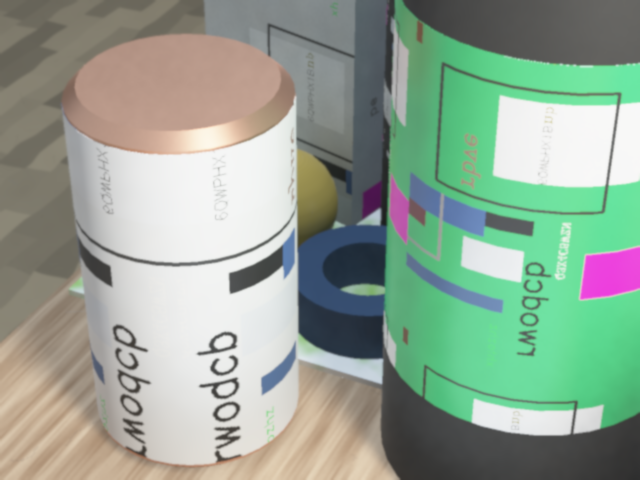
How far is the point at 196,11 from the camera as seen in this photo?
2406 millimetres

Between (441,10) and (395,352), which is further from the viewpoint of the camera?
(395,352)

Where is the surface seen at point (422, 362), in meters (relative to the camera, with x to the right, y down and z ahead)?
(0.029, 0.035, 0.392)

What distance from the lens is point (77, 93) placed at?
38.3 centimetres

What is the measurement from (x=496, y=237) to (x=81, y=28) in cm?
207.9

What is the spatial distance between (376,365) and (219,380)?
0.257 feet

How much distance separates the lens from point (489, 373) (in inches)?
14.84

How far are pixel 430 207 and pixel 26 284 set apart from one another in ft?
4.729

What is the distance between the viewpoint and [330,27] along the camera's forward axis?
49.9 cm

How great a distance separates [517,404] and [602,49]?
10.9 centimetres

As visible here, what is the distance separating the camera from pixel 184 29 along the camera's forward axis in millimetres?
2347

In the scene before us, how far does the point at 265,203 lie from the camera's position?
0.387 meters

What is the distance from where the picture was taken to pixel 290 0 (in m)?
0.506

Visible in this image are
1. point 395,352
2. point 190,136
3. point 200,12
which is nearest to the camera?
point 190,136

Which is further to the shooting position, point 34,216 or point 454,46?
point 34,216

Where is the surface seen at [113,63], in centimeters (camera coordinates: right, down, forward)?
(-5.9, -5.1, 39.8)

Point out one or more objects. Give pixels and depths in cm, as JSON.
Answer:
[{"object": "can", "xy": [187, 244], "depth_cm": 38.2}]

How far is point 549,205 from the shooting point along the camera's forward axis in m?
0.343
